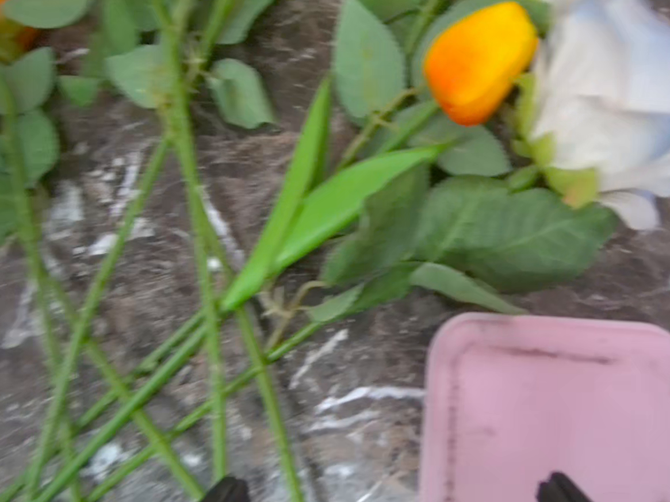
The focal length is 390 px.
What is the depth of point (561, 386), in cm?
13.6
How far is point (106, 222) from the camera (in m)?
0.237
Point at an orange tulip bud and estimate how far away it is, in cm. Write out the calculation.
Position in the image: (481, 53)
Opposite edges: (449, 26), (510, 87)
Apparent span = sqrt((510 - 449)**2 + (87 - 26)**2) = 86 px
Actual span ~ 3.3 cm
Depth = focal length * actual span / apparent span = 390 * 3.3 / 86 = 15.0 cm
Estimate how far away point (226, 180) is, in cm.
22.2
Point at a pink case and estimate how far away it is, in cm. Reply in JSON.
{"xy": [550, 395], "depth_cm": 13.7}
